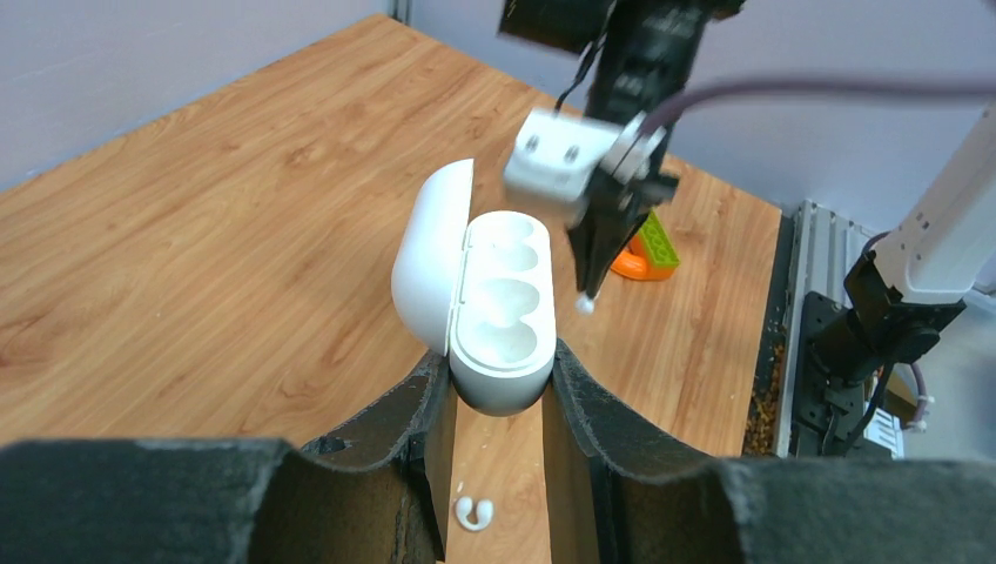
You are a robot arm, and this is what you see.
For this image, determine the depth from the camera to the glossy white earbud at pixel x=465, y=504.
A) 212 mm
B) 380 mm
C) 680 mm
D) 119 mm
B)
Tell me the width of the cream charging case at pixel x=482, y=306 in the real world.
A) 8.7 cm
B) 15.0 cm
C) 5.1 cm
C)
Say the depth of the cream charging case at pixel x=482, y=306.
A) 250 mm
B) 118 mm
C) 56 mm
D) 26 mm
B)
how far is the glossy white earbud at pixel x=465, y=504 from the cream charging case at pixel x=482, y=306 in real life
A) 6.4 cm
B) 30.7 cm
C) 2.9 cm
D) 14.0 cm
B)
